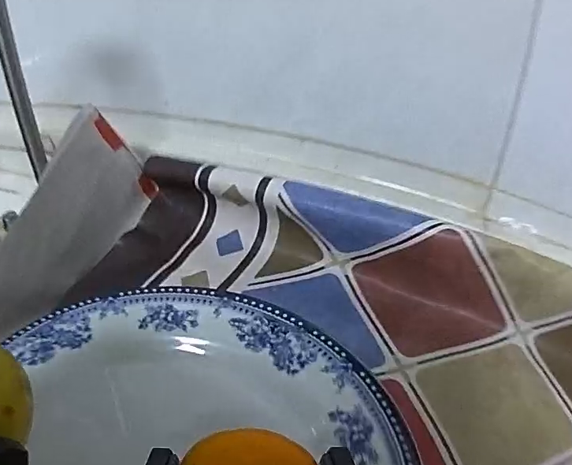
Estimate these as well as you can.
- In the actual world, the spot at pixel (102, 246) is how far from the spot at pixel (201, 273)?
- 0.063 m.
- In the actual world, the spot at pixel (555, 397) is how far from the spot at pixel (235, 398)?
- 0.163 m.
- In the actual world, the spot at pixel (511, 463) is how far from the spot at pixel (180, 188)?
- 0.236 m.
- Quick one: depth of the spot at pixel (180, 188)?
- 0.293 m.
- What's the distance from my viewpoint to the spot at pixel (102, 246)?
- 0.273 m.
